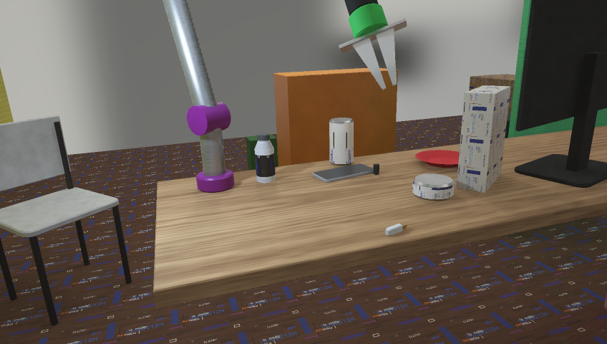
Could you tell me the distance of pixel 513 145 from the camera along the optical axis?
49.63 inches

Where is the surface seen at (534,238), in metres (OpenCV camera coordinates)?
(1.383, 0.397, 2.453)

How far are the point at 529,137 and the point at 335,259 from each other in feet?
3.375

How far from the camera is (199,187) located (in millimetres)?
953

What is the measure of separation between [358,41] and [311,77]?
1996 mm

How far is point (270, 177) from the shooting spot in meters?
1.000

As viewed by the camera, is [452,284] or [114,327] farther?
[452,284]

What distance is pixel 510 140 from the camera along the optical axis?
1.323 metres

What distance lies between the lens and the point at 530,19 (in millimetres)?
768

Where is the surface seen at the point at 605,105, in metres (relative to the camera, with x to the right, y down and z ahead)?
(0.770, -0.169, 1.042)

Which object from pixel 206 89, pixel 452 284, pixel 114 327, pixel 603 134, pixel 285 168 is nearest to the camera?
pixel 206 89

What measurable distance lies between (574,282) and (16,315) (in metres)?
2.662

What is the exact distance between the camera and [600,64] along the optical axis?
0.908 metres

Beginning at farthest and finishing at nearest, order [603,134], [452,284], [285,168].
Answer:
1. [452,284]
2. [603,134]
3. [285,168]

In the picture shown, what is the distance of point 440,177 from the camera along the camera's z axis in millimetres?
888

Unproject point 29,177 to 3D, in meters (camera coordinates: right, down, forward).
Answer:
(-1.349, 0.026, 2.017)

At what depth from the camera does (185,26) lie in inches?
34.76

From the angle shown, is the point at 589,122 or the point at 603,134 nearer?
the point at 589,122

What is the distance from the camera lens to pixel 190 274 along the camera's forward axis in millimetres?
609

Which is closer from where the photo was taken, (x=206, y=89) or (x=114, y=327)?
(x=206, y=89)

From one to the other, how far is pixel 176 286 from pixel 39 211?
1.679m

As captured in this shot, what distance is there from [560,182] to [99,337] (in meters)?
1.792

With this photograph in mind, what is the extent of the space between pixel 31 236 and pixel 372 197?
1.518m
